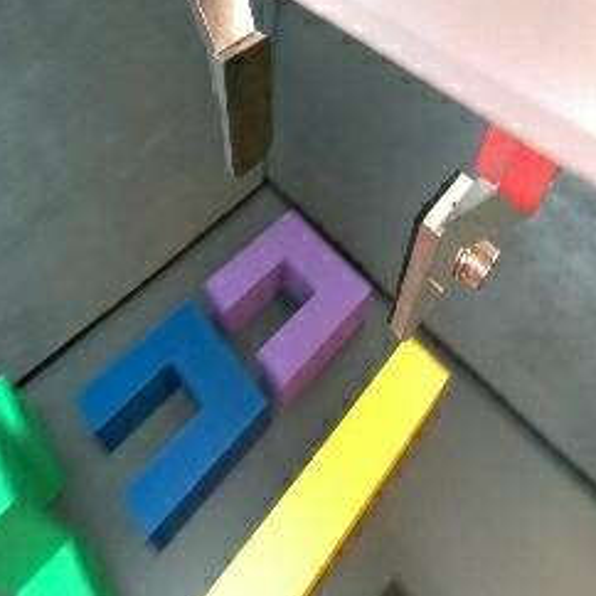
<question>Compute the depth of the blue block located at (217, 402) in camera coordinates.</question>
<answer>0.273 m</answer>
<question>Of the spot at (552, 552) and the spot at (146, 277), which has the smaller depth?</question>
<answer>the spot at (552, 552)</answer>
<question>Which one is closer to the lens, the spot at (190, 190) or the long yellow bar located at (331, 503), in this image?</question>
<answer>the long yellow bar located at (331, 503)</answer>
